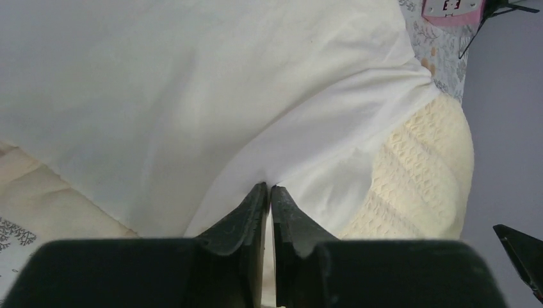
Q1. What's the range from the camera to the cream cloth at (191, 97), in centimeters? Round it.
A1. about 22 cm

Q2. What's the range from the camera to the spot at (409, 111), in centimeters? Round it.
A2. about 32 cm

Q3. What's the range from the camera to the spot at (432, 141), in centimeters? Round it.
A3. about 38 cm

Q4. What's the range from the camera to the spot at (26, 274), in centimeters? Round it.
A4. about 3 cm

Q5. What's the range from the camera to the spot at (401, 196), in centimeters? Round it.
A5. about 33 cm

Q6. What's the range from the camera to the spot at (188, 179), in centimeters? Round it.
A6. about 22 cm

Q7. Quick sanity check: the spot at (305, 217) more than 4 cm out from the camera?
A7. yes

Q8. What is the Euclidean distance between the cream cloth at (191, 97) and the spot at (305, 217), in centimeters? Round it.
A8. about 16 cm

